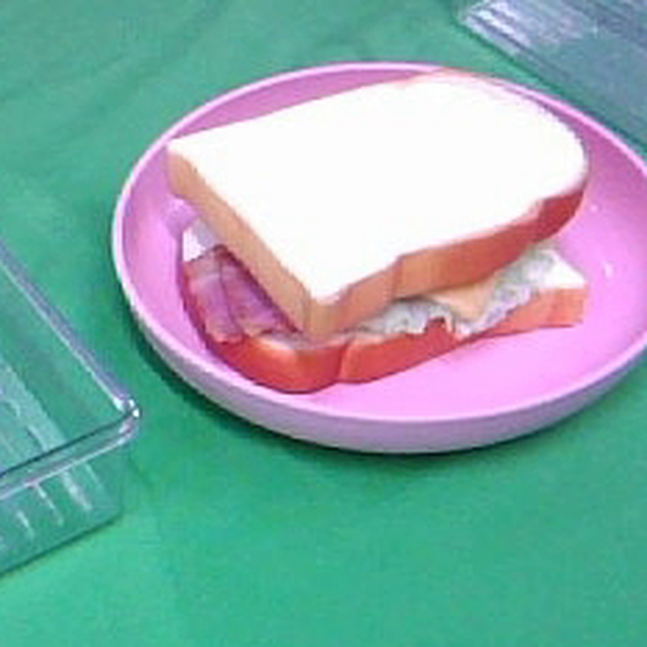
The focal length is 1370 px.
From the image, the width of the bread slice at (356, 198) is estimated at 14 centimetres.
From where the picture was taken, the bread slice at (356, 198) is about 49 centimetres away.
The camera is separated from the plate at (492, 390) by 49 centimetres.
